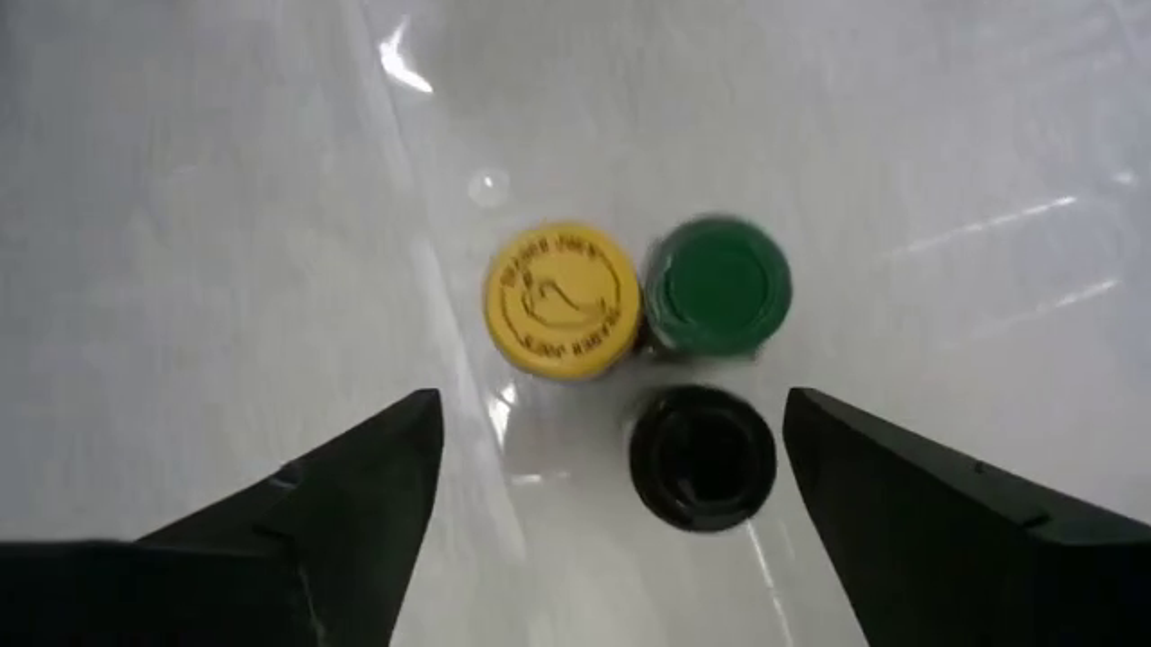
Question: Jaw opening for the black-lidded jar at (702, 457) (centimeters)? Number only.
Answer: 4.5

Question: From this vantage point, how far off is the yellow-lidded jar at (563, 299) (centimeters)? Number only.
Answer: 18.2

Question: What would you say the width of the yellow-lidded jar at (563, 299) is (centimeters)? Number only.
Answer: 4.9

Question: how far away is the black-lidded jar at (702, 457) from the camera in this shot
Measure in centimeters. Number only.
Answer: 18.2

Question: gripper aperture needed for the green-lidded jar at (716, 286) (centimeters)? Number only.
Answer: 4.5

Question: Tell me how far into the scene the green-lidded jar at (716, 286) sits, measured from the camera. Measure in centimeters. Number only.
Answer: 18.0

